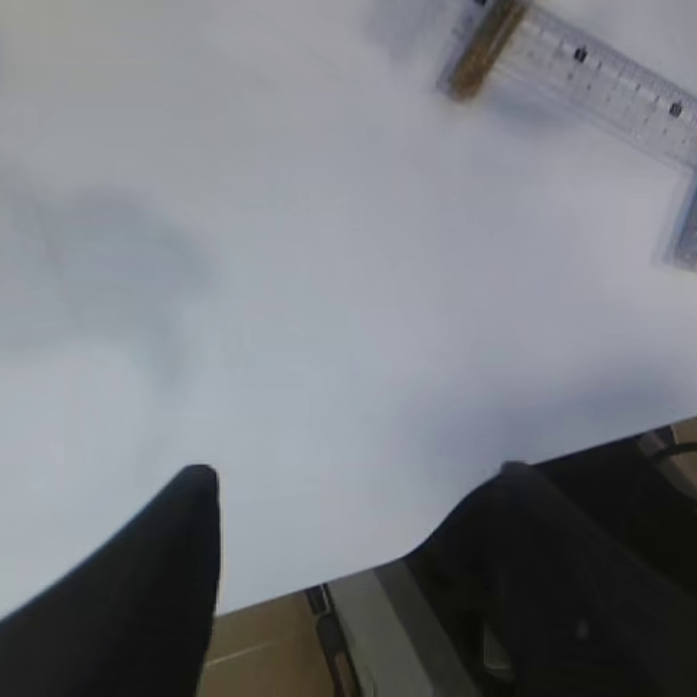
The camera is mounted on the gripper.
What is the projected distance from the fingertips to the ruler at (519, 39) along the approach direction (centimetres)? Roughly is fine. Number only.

24

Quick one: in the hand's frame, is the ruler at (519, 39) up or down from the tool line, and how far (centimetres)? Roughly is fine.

up 8

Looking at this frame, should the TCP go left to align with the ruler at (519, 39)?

No

